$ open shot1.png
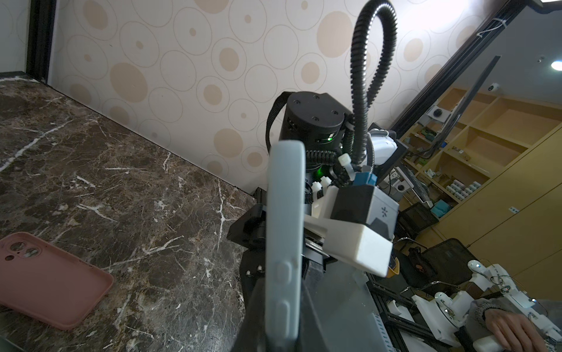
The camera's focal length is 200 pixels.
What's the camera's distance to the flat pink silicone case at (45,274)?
~11.0 inches
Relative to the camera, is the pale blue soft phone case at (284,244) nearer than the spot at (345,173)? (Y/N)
Y
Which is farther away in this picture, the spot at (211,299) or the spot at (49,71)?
the spot at (49,71)
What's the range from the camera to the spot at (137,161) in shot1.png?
~20.6 inches
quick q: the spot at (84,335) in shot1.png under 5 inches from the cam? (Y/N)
N
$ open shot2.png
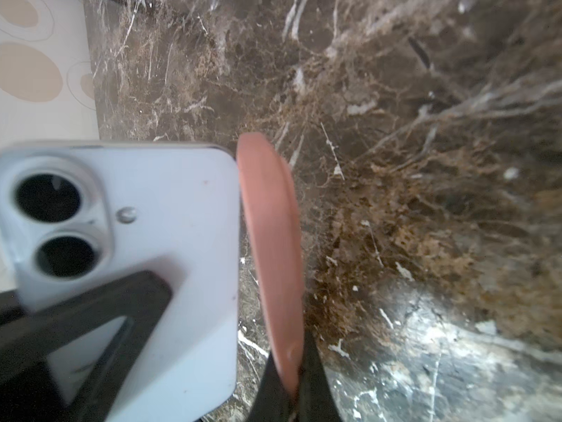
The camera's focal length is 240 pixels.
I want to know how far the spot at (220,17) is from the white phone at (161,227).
~7.3 inches
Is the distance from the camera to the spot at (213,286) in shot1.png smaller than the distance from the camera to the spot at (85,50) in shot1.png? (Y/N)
Y
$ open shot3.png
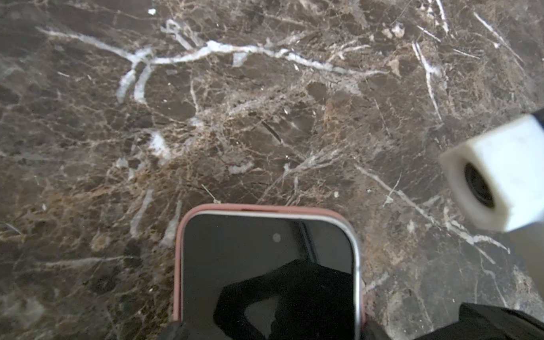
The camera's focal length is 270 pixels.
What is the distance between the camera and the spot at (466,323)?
~4.4 inches
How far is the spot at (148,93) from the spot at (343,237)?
~5.0 inches
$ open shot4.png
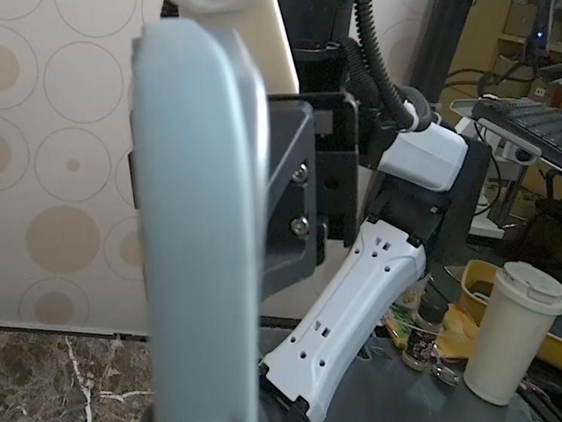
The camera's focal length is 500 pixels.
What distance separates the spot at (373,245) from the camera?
~21.4 inches
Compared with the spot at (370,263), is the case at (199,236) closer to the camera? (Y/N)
Y
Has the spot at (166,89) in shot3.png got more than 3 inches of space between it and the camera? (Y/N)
Y
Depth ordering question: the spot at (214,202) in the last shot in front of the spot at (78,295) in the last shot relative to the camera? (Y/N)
Y
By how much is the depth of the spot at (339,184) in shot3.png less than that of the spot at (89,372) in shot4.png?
18.1 inches
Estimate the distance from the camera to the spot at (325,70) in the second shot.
~5.2 inches
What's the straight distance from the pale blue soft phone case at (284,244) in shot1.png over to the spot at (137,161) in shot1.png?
~23.7 inches
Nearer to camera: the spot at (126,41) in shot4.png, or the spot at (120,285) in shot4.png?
the spot at (126,41) in shot4.png
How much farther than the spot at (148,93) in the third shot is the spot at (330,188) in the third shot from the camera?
~1.2 inches
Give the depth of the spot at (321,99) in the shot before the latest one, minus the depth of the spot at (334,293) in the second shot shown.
2.0 inches
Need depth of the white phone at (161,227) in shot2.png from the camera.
~3.5 inches
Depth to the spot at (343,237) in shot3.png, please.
~3.4 inches
